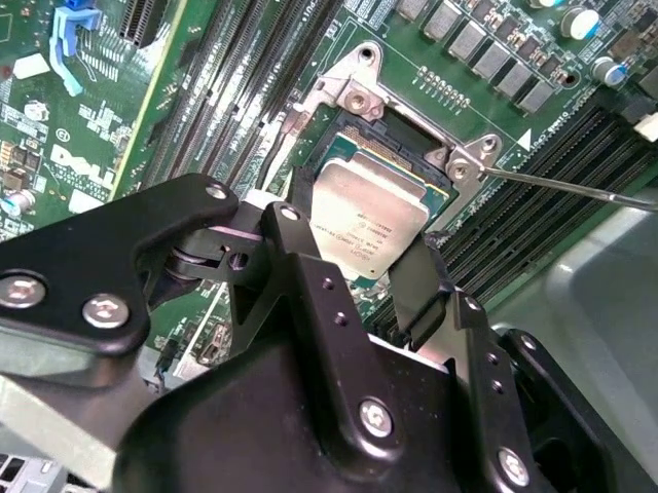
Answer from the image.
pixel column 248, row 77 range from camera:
0.140 metres
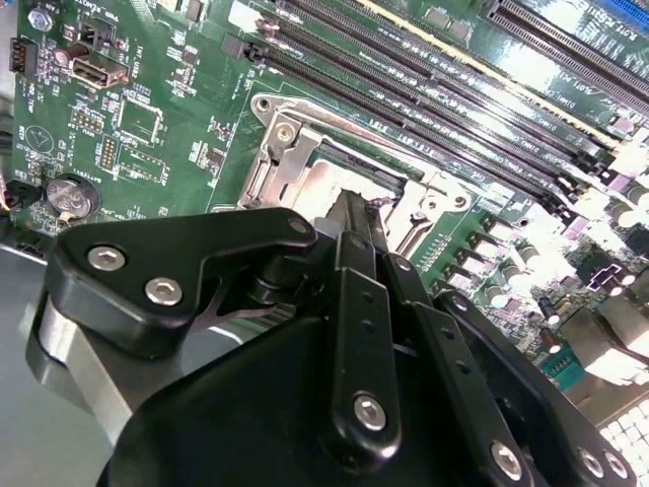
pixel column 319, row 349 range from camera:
0.080 metres
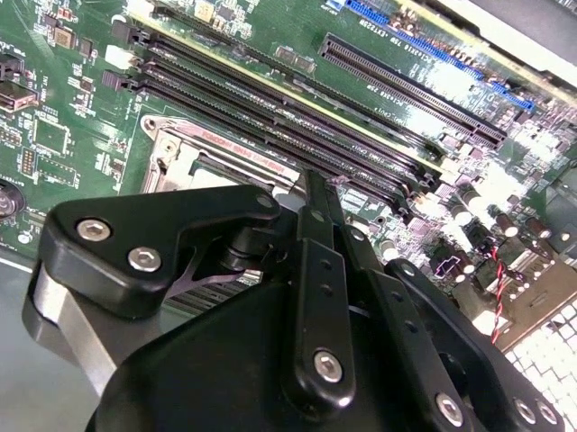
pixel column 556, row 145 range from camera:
0.165 metres
